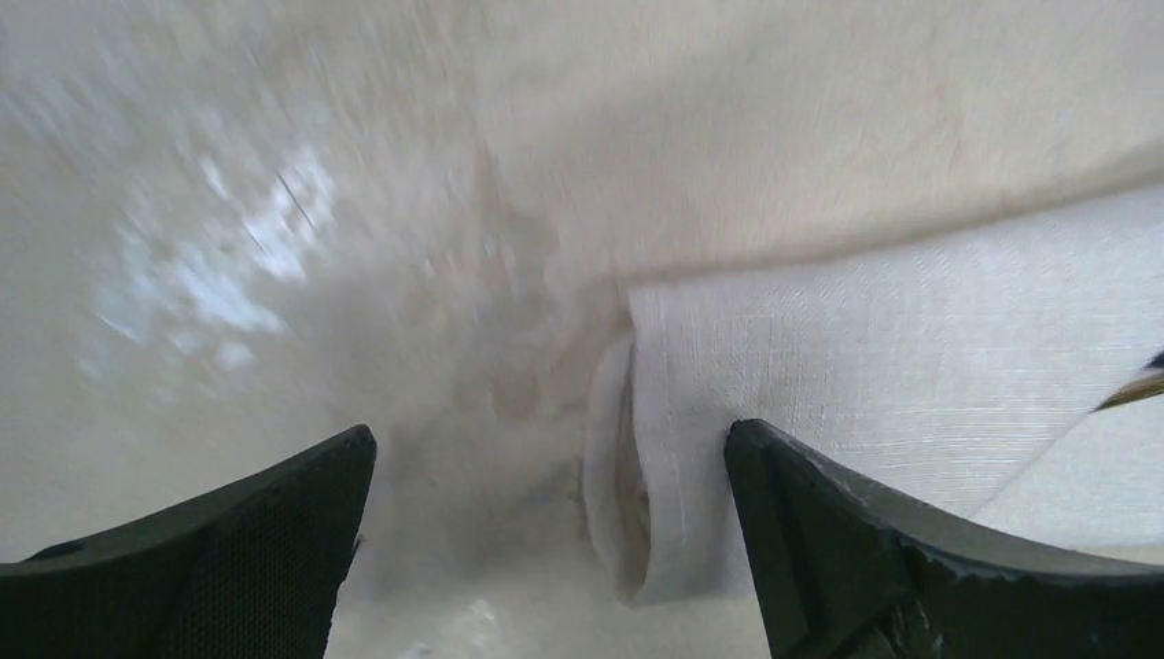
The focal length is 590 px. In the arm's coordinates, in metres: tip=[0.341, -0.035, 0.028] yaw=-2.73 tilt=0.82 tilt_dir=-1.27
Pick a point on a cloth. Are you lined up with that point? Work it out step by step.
Cloth: at (931, 353)
Going straight down, the gripper lands at: (554, 422)
Error right in the image ≈ 0.098 m
Error up in the image ≈ 0.022 m
Image right, in the arm's axes = (cos(yaw), sin(yaw)) = (cos(-2.73), sin(-2.73)) = (-0.916, -0.400)
Image up, in the arm's axes = (-sin(yaw), cos(yaw)) = (0.400, -0.916)
Move = error right × image right + error up × image up = 0.098 × (-0.916, -0.400) + 0.022 × (0.400, -0.916) = (-0.081, -0.059) m
Goal = tip + move = (0.341, -0.035) + (-0.081, -0.059) = (0.260, -0.094) m
Length of the move = √((-0.081)² + (-0.059)²) = 0.100 m
Lined up (within 0.02 m)? 0.100 ≥ 0.02, so no
